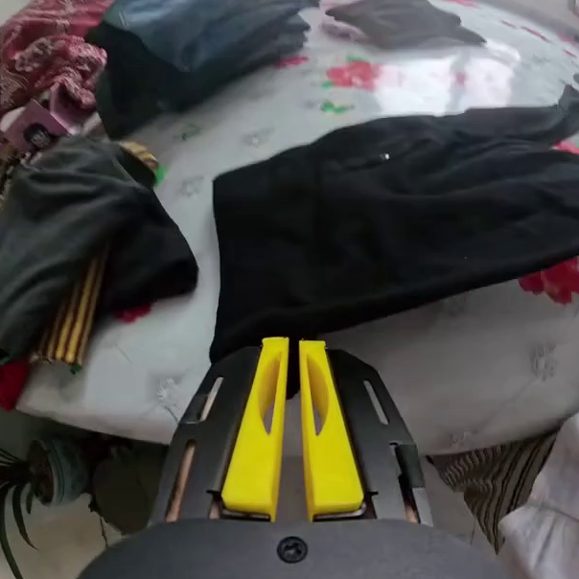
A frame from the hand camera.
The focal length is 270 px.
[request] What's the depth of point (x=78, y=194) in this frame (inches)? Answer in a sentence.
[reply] Relative to the camera, point (x=78, y=194) sits at a depth of 9.8 in.
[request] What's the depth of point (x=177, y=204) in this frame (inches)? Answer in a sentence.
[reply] Relative to the camera, point (x=177, y=204) sits at a depth of 13.7 in.
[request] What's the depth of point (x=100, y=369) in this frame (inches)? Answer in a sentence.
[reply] Relative to the camera, point (x=100, y=369) sits at a depth of 10.8 in.
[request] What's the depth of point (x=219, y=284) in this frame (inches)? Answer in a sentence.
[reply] Relative to the camera, point (x=219, y=284) sits at a depth of 11.1 in.
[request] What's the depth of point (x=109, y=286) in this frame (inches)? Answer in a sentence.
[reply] Relative to the camera, point (x=109, y=286) sits at a depth of 11.2 in.
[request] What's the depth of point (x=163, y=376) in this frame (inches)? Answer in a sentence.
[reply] Relative to the camera, point (x=163, y=376) sits at a depth of 9.9 in.
